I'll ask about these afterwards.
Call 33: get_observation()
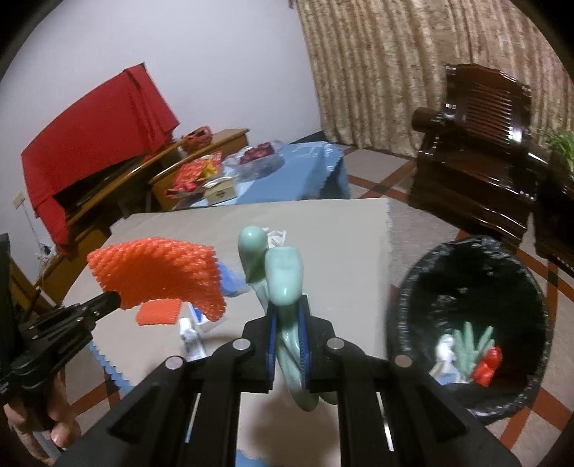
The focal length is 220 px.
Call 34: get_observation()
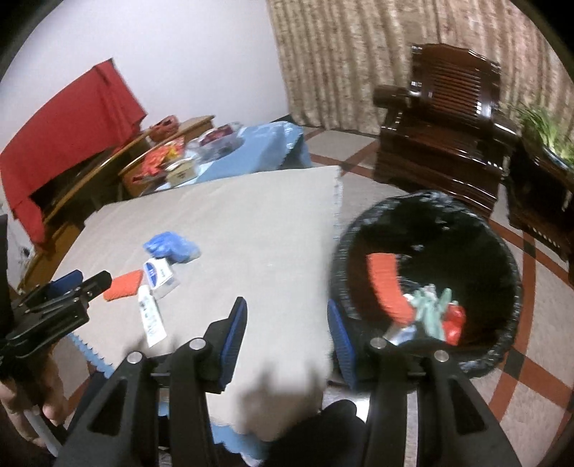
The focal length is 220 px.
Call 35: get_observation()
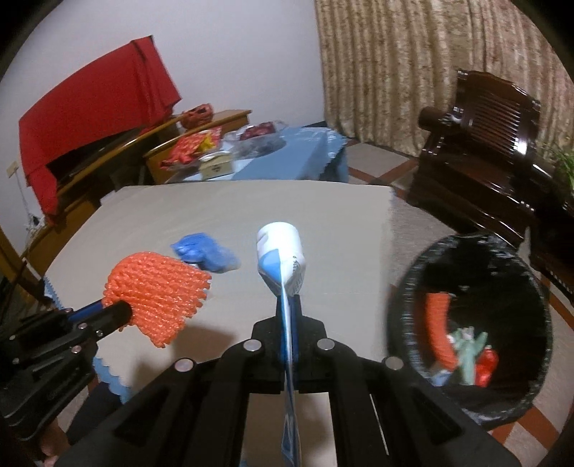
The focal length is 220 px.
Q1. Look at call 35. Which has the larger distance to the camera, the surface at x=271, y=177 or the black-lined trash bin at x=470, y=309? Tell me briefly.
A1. the surface at x=271, y=177

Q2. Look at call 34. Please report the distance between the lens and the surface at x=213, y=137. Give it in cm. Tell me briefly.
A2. Approximately 83.8 centimetres.

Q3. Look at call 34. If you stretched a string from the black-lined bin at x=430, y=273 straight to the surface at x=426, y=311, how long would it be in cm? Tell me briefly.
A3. roughly 9.4 centimetres

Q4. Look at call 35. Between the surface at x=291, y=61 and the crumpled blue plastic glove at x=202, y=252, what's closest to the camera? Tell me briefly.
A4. The crumpled blue plastic glove at x=202, y=252 is closer.

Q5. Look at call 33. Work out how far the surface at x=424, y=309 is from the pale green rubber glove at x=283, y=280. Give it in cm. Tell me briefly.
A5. ~39.3 centimetres

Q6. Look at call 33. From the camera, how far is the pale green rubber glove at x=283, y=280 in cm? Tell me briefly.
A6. Looks like 10.9 centimetres.

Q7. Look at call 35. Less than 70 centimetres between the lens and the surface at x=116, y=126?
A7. no

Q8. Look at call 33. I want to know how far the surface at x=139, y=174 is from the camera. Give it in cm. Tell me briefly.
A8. 126.4 centimetres, roughly.

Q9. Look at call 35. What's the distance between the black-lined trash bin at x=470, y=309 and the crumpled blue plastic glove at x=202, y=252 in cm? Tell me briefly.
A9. Approximately 55.1 centimetres.

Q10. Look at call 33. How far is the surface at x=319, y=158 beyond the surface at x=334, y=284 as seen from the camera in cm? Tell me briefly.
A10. The surface at x=319, y=158 is 53.0 centimetres farther back.

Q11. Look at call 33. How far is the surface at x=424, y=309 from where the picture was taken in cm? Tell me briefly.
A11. Roughly 36.5 centimetres from the viewpoint.

